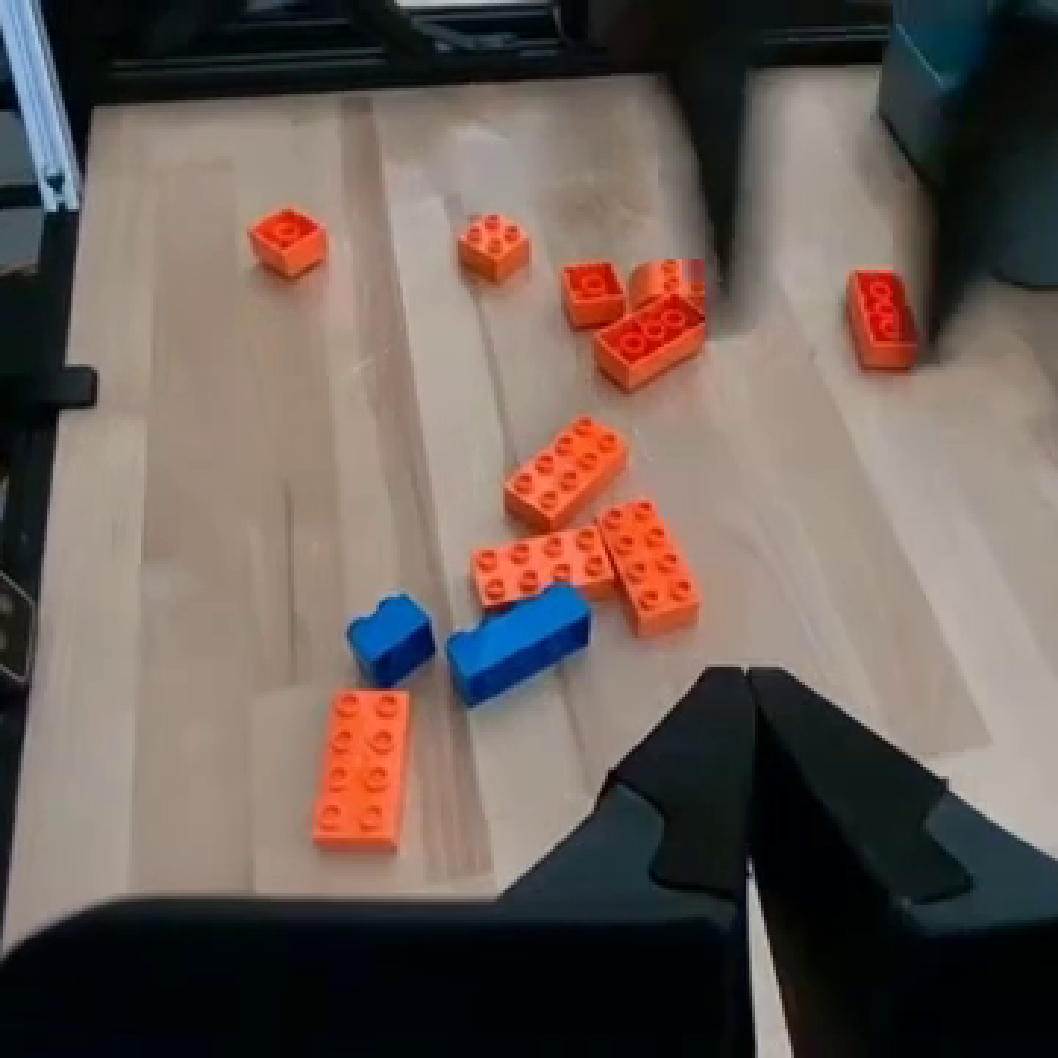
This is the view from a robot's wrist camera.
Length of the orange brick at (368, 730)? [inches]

about 2.5in

